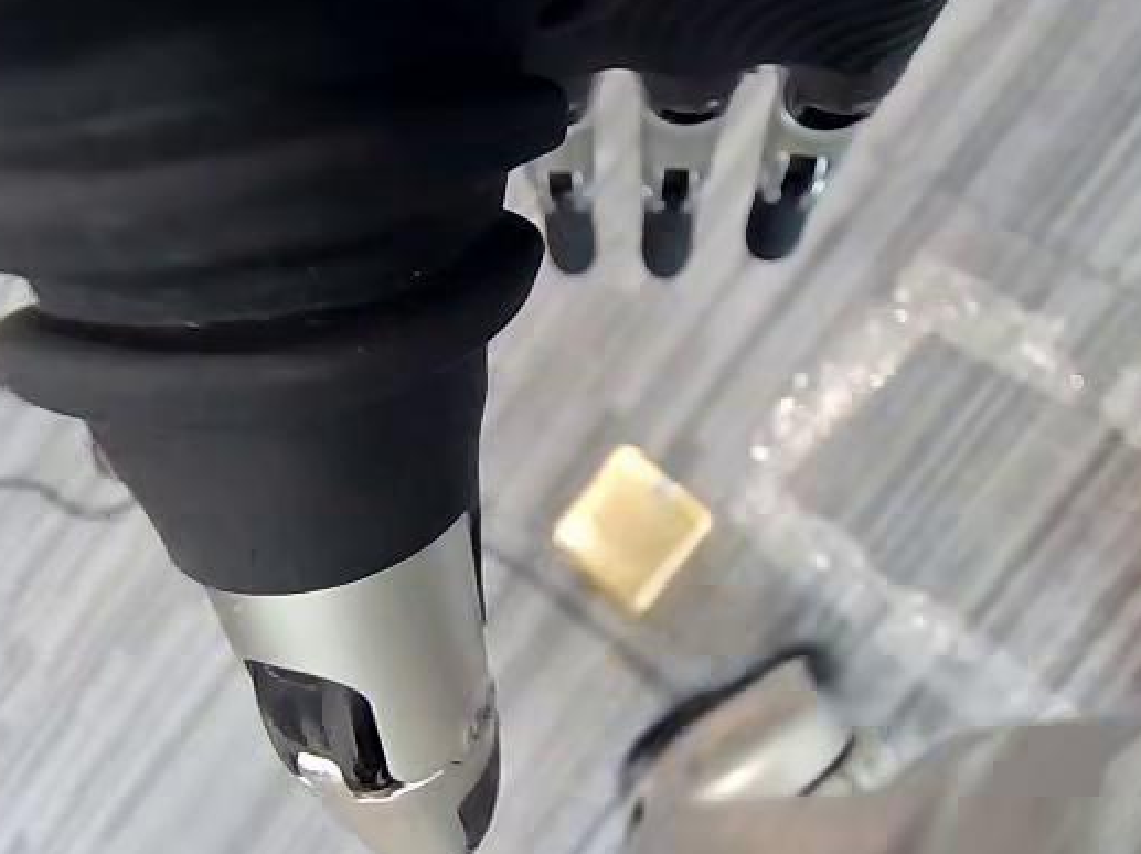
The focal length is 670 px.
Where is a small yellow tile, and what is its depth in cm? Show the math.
Position in the image: (634, 526)
Edge pixels: (590, 580), (669, 482)
Span in pixels = √((669 - 590)² + (580 - 482)²) = 126 px
Real span ≈ 11.0 cm
Distance = focal length · real span / span in pixels = 670 · 11.0 / 126 = 58.5 cm
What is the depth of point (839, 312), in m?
0.611
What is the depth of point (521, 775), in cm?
55.5
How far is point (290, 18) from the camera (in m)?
0.040
